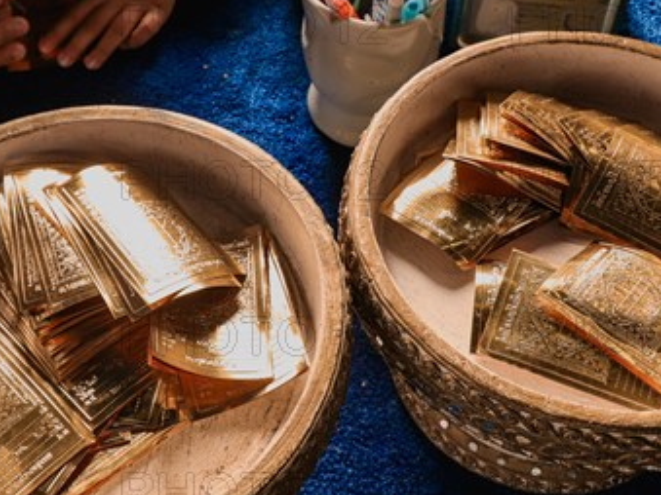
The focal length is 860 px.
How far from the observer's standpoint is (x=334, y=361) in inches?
21.7

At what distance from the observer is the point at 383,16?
790 mm

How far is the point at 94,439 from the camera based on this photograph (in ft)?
1.94

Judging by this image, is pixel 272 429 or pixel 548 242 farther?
pixel 548 242

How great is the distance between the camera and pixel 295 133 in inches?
37.5

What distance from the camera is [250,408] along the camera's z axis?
2.06ft

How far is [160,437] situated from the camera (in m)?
0.62

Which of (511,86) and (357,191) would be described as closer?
(357,191)

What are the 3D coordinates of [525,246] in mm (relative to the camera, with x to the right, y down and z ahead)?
(163, -1, 722)

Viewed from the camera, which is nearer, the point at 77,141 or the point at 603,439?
the point at 603,439

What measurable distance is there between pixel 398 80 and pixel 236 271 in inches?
12.3

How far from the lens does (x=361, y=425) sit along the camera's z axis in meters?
0.77

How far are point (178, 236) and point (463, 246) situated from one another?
0.23m

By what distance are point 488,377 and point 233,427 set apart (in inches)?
7.6

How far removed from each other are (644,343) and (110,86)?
0.66 meters

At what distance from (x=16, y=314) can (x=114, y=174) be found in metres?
0.13

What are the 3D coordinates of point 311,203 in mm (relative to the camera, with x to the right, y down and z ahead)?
(-14, -32, 626)

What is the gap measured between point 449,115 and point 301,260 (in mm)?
217

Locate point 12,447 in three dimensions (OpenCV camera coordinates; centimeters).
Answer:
(-21, 13, 58)

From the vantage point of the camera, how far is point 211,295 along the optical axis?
2.09 feet

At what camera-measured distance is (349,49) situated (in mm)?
810
